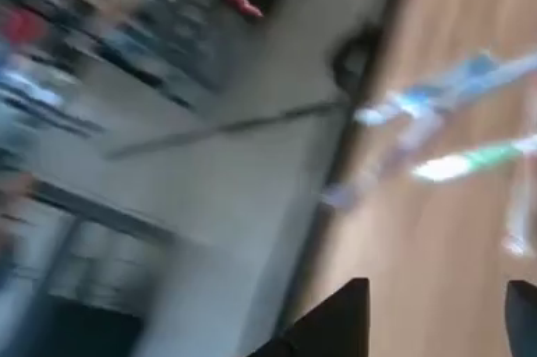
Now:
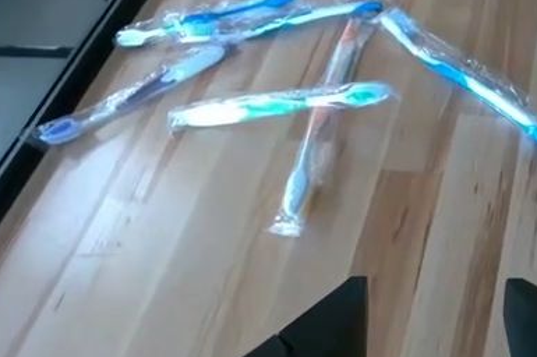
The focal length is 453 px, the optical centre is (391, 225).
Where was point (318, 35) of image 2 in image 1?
[514, 89]
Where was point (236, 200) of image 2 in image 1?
[476, 232]
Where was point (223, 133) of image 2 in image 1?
[458, 181]
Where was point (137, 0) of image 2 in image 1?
[368, 89]
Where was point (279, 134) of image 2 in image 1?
[500, 176]
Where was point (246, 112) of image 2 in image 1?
[470, 162]
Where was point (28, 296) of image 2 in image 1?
hidden
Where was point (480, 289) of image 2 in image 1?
out of view
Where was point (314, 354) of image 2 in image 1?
on the gripper
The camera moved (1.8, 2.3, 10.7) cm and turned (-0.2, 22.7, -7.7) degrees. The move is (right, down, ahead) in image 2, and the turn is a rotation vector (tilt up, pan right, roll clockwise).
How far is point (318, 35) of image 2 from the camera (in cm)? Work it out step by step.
In image 1: (514, 89)
Lens distortion: small
Corrected for the turn = (514, 89) rotated by (0.2, -22.7, 7.7) degrees = (349, 97)
Parallax in y = 97 − 35 = 62 px
Pixels from centre = 97 − 225 = -128 px
Depth = (focal length × move down − pixels from centre × move ahead) ÷ parallax = (453 × 2.3 − (-128) × 10.7) ÷ 62 = (1041.9 − (-1369.6)) ÷ 62 = 2411.5 ÷ 62 = 38.9 cm
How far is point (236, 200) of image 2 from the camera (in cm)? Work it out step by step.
In image 1: (476, 232)
Lens distortion: small
Corrected for the turn = (476, 232) rotated by (0.2, -22.7, 7.7) degrees = (293, 230)
Parallax in x = 293 − 236 = 57 px
Pixels from centre = 293 − 391 = -98 px
Depth = (focal length × move right − pixels from centre × move ahead) ÷ parallax = (453 × 1.8 − (-98) × 10.7) ÷ 57 = (815.4 − (-1048.6)) ÷ 57 = 1864 ÷ 57 = 32.7 cm
